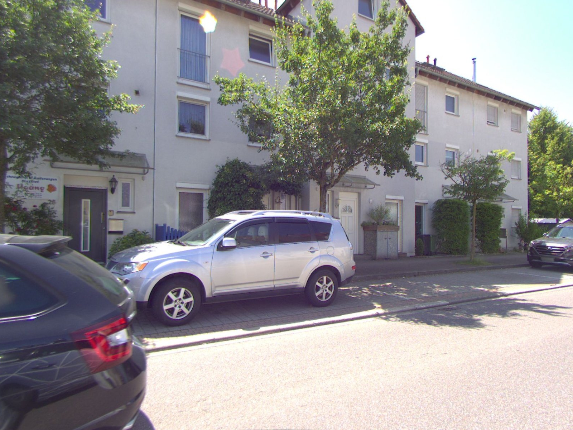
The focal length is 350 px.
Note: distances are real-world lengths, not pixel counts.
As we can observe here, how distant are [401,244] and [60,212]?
1257cm

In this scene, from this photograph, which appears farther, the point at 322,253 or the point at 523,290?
the point at 523,290

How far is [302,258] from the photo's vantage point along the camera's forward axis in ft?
20.4

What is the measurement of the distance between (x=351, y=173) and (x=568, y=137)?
35579 mm

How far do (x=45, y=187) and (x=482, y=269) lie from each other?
13265mm

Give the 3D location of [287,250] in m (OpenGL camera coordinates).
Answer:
(0.02, -0.59, -6.10)

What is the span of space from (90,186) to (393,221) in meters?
10.7

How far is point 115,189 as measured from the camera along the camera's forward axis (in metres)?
10.2

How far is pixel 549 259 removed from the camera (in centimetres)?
1241

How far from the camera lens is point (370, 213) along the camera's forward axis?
14.0 metres

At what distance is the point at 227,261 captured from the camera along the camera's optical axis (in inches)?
217

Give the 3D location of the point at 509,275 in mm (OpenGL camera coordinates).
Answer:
(6638, -1730, -10519)

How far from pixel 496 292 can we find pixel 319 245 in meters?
4.76

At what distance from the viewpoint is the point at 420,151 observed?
1709 centimetres

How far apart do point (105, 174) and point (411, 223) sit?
12.1 m

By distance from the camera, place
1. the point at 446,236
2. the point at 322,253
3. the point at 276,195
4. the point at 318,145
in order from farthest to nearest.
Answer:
the point at 446,236
the point at 276,195
the point at 318,145
the point at 322,253

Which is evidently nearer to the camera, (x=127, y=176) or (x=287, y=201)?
(x=127, y=176)

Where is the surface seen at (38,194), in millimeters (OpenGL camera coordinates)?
(-6494, 524, -9194)

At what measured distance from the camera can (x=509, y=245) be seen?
20.7 meters

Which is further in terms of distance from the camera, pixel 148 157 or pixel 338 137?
pixel 148 157

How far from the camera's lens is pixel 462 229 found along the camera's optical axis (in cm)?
1618

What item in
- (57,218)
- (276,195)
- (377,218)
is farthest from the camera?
(377,218)

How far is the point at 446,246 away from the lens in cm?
1598
